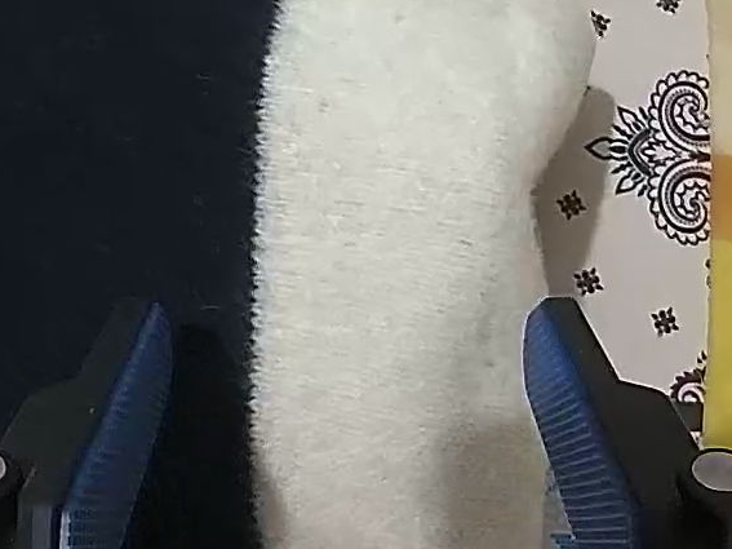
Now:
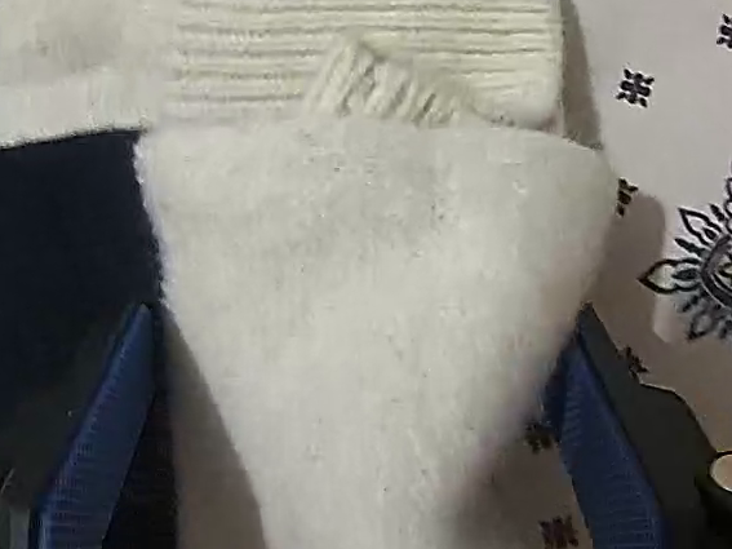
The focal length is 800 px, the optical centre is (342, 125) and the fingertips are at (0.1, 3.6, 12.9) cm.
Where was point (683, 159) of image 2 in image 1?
[624, 76]
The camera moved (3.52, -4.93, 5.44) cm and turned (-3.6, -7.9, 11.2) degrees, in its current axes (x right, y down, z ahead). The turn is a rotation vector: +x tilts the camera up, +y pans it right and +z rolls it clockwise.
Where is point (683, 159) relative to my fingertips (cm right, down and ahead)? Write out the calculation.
In image 1: (624, 76)
Lens distortion: large, but it mostly cancels out here
With the camera's turn undone = (624, 76) rotated by (3.6, 7.9, -11.2) degrees = (736, -48)
Parallax in y = -48 - 159 = -207 px
Pixels from centre = -48 - 125 = -173 px
Depth = (focal length * move down - pixels from centre * move ahead) / parallax = (800 * (-4.93) - (-173) * 5.44) / (-207) = (-3944 - (-941.12)) / (-207) = -3002.88 / (-207) = 14.5 cm
Right of the camera ~ 6.6 cm
Down from the camera ~ 0.7 cm
From the fingertips = (right, down, depth) - fingertips = (6.6, 0.7, 14.5) - (0.1, 3.6, 12.9) = (6.5, -2.9, 1.6) cm
Between the fingers? no
